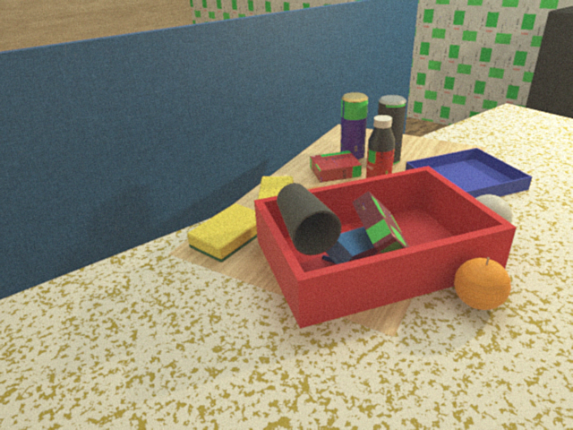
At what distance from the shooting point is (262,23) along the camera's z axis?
106.2 cm

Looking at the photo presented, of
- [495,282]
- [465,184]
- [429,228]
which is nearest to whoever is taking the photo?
[495,282]

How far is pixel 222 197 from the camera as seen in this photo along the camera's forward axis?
3.926 feet

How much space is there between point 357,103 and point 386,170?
16.1cm

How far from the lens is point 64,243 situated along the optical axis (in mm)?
985

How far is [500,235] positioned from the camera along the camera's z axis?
1.870 ft

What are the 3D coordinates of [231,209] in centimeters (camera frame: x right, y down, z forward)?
(-9.2, -1.0, 73.7)

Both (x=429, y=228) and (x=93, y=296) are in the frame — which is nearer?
(x=93, y=296)

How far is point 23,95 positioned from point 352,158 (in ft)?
2.08

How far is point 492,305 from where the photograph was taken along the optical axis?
1.730ft

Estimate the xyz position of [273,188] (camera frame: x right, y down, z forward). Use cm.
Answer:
(-2.3, -4.7, 78.3)

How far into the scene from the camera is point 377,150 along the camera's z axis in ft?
2.56

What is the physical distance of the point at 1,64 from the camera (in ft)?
2.58

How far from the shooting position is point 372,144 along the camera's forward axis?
78.2 centimetres

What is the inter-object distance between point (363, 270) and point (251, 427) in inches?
8.30

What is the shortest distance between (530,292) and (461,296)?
0.350 ft

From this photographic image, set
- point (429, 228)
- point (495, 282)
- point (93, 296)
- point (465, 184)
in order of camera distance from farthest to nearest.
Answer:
point (465, 184) → point (429, 228) → point (93, 296) → point (495, 282)

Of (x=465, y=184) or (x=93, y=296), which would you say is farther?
(x=465, y=184)

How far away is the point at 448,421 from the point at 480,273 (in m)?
0.18

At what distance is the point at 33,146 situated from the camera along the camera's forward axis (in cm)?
87.0

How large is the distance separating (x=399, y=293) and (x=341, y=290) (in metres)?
0.09

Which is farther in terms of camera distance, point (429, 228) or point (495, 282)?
point (429, 228)

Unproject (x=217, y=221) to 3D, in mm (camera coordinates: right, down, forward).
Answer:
(-111, 11, 705)
